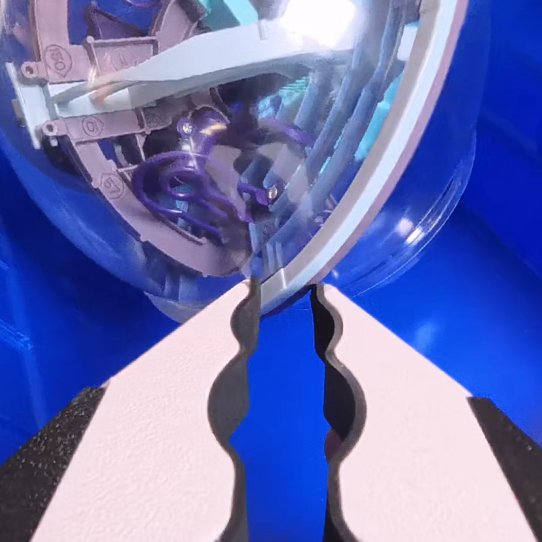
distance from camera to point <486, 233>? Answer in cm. Depth: 23.7 centimeters.
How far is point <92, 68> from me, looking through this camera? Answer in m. Maybe 0.150 meters.
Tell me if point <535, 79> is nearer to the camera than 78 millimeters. No
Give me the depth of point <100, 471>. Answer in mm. Approximately 77 millimeters.
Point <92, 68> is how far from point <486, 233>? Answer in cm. Best guess: 16.8 centimeters.
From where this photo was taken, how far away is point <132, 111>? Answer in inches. About 5.8 inches from the camera.
